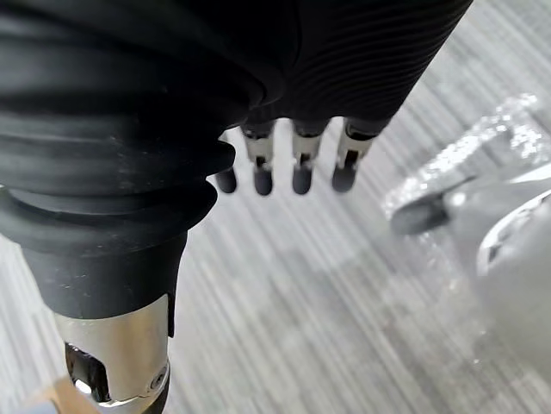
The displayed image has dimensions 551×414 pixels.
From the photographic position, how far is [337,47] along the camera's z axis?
6.1 centimetres

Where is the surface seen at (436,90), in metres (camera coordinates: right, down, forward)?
(0.330, -0.248, 0.513)

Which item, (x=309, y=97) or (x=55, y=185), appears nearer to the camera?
(x=55, y=185)

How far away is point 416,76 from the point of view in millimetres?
80

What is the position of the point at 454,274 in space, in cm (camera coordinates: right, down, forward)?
(35.1, 11.0, 49.5)

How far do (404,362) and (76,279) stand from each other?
629 millimetres

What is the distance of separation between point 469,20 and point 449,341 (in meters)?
0.608

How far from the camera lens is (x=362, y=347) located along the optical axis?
566 millimetres

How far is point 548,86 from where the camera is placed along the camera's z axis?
1.453ft

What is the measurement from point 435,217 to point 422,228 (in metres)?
0.031

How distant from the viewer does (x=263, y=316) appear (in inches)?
25.75

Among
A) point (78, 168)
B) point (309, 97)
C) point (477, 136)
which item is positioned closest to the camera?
point (78, 168)

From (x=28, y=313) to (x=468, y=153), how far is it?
1445 mm

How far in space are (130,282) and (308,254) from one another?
1.753 feet

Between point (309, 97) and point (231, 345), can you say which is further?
point (231, 345)

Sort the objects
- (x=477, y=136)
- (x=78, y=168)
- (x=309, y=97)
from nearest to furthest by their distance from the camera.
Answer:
(x=78, y=168), (x=309, y=97), (x=477, y=136)

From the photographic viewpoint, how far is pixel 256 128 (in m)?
0.114

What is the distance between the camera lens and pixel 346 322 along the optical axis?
0.576 m

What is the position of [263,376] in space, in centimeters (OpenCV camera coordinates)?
(-1.1, 40.2, 66.1)

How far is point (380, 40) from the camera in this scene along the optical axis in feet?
0.199

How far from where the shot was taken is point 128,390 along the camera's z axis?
11.5 cm

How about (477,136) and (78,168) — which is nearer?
(78,168)

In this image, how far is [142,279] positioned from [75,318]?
26 millimetres
